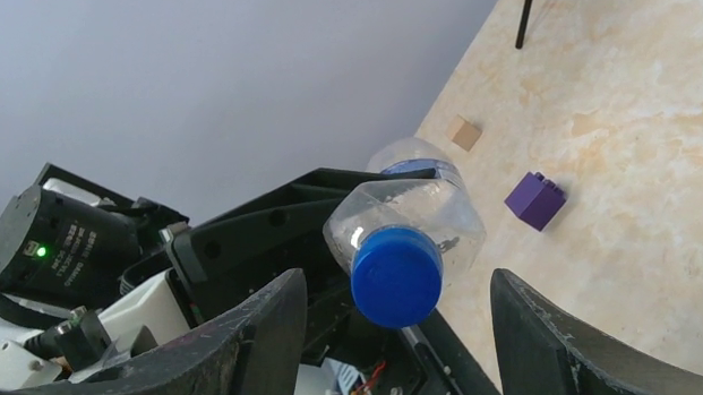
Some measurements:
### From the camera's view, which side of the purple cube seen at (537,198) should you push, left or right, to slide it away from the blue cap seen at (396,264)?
left

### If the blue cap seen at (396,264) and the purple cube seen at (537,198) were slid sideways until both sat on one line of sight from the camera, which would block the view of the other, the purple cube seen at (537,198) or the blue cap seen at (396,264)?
the blue cap

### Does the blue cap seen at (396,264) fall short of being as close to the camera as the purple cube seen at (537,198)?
no

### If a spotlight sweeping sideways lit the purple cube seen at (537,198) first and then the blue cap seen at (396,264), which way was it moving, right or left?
left

